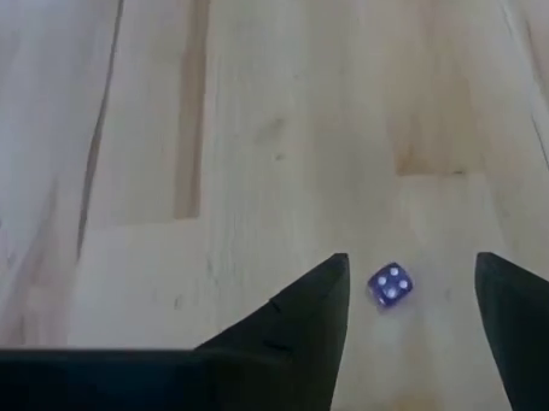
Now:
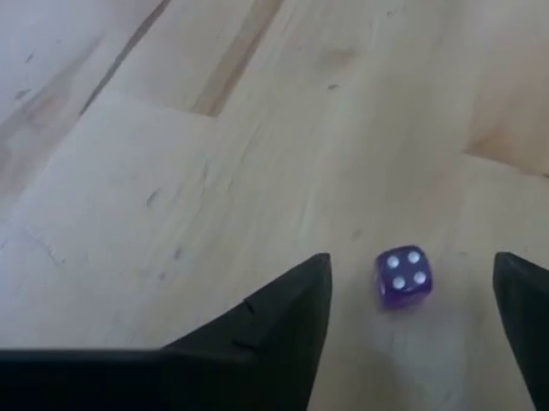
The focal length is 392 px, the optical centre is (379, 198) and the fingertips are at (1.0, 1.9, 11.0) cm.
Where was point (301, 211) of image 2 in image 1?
[298, 265]
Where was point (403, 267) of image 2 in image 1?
[390, 281]
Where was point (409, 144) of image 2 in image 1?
[355, 182]
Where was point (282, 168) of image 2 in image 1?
[269, 236]
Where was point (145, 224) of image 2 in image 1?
[183, 321]
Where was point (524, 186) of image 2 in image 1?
[446, 187]
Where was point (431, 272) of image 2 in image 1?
[410, 278]
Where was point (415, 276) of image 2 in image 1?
[400, 284]
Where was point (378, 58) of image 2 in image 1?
[303, 117]
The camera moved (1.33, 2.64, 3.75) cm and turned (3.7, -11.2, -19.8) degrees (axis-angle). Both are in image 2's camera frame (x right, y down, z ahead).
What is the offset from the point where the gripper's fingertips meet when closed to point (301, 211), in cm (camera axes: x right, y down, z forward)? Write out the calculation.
Same point in image 1: (298, 265)
Lens distortion: small
Without the rotation = (298, 265) rotated by (-3.7, 11.2, 19.8) degrees = (352, 271)
Disparity in y = 271 - 211 = 60 px
Pixels from centre = 271 - 198 = 73 px
Depth = (focal length * move down - pixels from centre * move ahead) / disparity = (392 * 2.64 - 73 * 3.75) / 60 = (1034.88 - 273.75) / 60 = 761.13 / 60 = 12.7 cm
Right of the camera = (x - centre x) * depth / focal length = (301 - 379) * 12.7 / 392 = -2.5 cm
Down from the camera = (y - centre y) * depth / focal length = (211 - 198) * 12.7 / 392 = 0.4 cm
From the fingertips = (right, down, depth) - fingertips = (-2.5, 0.4, 12.7) - (1.0, 1.9, 11.0) = (-3.5, -1.5, 1.7) cm
Between the fingers? no
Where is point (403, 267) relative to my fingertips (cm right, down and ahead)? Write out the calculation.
Same point in image 1: (390, 281)
Lens distortion: small
Without the rotation = (390, 281) rotated by (-3.7, 11.2, 19.8) degrees = (433, 321)
Disparity in y = 321 - 267 = 54 px
Pixels from centre = 321 - 198 = 123 px
Depth = (focal length * move down - pixels from centre * move ahead) / disparity = (392 * 2.64 - 123 * 3.75) / 54 = (1034.88 - 461.25) / 54 = 573.63 / 54 = 10.6 cm
Right of the camera = (x - centre x) * depth / focal length = (403 - 379) * 10.6 / 392 = 0.6 cm
Down from the camera = (y - centre y) * depth / focal length = (267 - 198) * 10.6 / 392 = 1.9 cm
From the fingertips = (right, down, depth) - fingertips = (0.6, 1.9, 10.6) - (1.0, 1.9, 11.0) = (-0.4, 0.0, -0.4) cm
Between the fingers? yes
